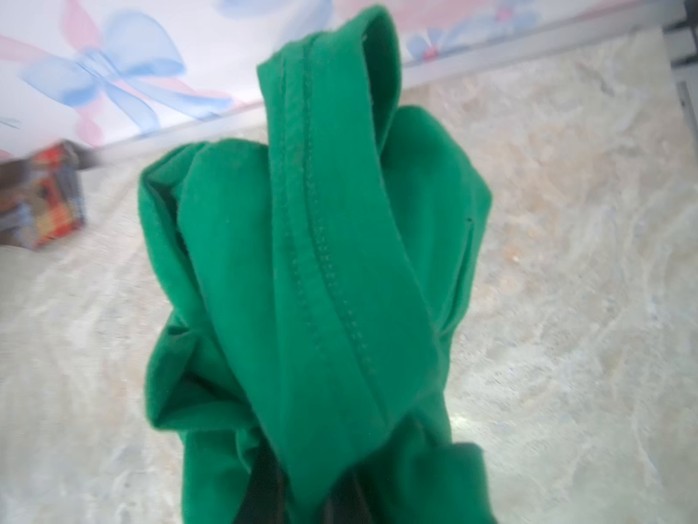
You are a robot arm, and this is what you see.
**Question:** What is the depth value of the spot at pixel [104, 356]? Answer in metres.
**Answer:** 0.275 m

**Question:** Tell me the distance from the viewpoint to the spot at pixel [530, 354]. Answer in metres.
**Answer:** 0.259 m

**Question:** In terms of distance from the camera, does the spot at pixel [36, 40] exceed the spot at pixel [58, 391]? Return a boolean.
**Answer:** False

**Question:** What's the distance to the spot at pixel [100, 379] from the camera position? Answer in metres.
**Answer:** 0.274 m

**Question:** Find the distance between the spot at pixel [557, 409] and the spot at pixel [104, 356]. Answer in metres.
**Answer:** 0.419 m

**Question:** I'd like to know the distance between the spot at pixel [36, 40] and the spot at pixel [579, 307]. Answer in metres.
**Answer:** 0.460 m

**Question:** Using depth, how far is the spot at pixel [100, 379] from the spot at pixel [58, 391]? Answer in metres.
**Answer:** 0.057 m

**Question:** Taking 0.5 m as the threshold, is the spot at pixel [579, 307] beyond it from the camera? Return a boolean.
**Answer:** False

